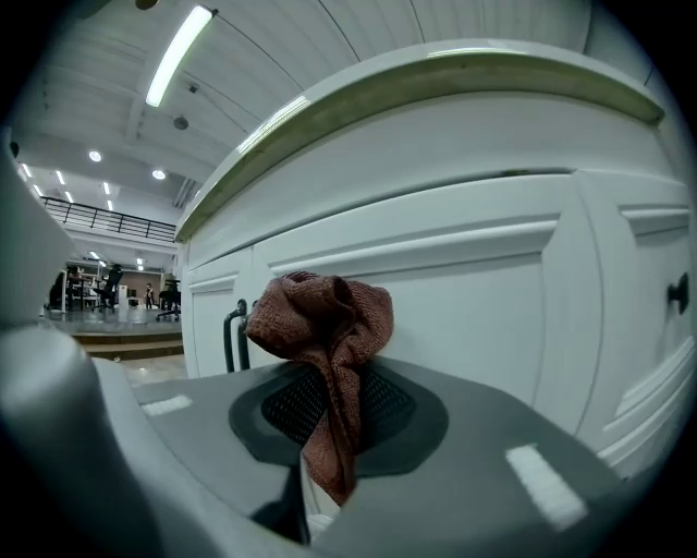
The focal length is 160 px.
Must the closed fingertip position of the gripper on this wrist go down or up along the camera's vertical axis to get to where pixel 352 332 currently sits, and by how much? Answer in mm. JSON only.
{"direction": "up", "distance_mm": 20}

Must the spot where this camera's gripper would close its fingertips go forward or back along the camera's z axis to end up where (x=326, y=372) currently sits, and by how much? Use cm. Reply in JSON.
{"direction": "back", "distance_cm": 2.4}

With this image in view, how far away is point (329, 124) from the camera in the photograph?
127 millimetres

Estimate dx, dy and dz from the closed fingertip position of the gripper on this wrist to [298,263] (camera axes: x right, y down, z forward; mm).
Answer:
(-35, -62, 30)

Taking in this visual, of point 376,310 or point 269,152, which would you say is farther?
point 269,152

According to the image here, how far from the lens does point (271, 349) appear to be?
0.08 meters

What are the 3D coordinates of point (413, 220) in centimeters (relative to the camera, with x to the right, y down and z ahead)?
(4.1, -3.4, 9.8)

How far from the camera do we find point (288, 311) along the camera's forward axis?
8.5cm

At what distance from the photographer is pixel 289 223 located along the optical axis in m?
0.15

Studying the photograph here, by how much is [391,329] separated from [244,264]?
177mm

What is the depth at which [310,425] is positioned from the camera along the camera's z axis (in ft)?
0.23

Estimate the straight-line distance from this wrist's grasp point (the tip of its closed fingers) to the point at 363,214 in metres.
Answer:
0.10

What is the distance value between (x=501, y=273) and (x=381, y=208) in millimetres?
86

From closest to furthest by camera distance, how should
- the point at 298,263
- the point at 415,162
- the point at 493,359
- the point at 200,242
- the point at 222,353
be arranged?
the point at 493,359 → the point at 415,162 → the point at 298,263 → the point at 222,353 → the point at 200,242

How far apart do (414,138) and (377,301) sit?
4.87 inches

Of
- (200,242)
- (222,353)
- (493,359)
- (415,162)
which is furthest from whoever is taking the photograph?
(200,242)

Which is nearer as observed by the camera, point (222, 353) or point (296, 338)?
point (296, 338)

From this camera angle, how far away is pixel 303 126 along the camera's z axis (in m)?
0.13

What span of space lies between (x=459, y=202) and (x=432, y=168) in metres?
0.03

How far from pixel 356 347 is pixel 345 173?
12.9 centimetres

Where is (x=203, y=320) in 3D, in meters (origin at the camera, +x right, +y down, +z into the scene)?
(-0.267, 0.086, 0.240)

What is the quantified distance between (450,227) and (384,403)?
10.3cm

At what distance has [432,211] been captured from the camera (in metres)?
0.09

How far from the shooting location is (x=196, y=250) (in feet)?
0.89

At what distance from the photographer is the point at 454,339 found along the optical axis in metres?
0.09

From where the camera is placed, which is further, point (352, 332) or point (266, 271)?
point (266, 271)

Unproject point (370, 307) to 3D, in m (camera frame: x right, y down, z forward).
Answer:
(0.013, 0.020, 0.094)
